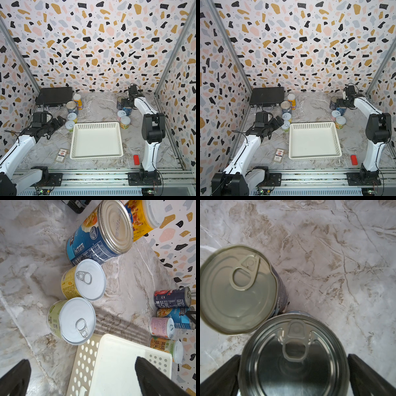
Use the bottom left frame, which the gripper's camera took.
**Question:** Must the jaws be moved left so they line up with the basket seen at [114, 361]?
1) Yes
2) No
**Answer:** 2) No

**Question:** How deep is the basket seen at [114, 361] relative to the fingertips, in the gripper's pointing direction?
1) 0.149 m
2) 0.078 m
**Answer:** 1) 0.149 m

